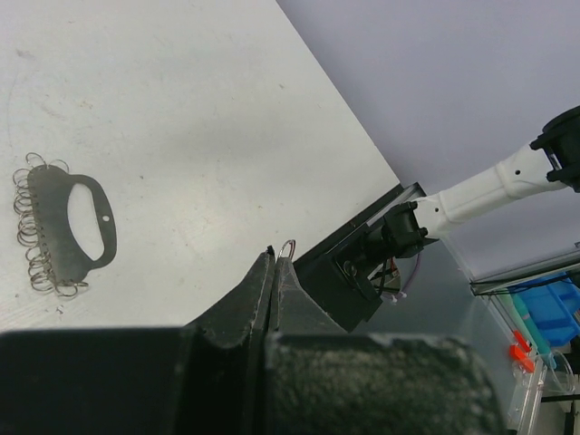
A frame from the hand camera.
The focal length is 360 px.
Say the depth of the spot at [50, 137]. -> about 449 millimetres
Camera-to-spot at [417, 71] range? -> about 789 millimetres
Between the spot at [462, 114] and the spot at [403, 246], what's closest to the camera? -> the spot at [403, 246]
From where the camera stands, is the spot at [437, 279] or the spot at [187, 59] closer? -> the spot at [187, 59]
The spot at [462, 114] is how far from the spot at [187, 59]? -> about 576 millimetres
Determine whether the spot at [239, 291] is positioned at a distance of less than 200 millimetres from the camera. Yes or no? -> yes
